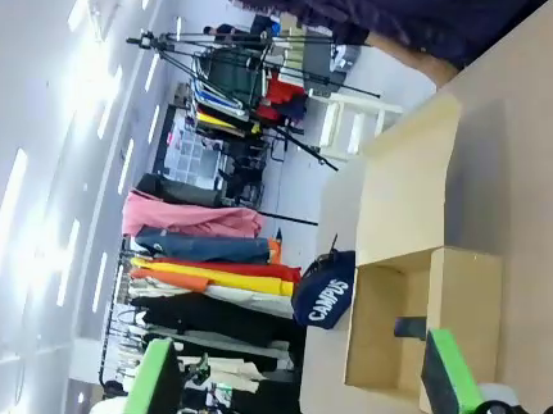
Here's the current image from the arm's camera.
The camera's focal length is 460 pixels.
depth of pixel (31,101)
About 322 cm.
Straight-line distance, pixel (253,165) to pixel (31,101)?
About 329 cm.
Find the depth of pixel (71,55).
About 389 cm.
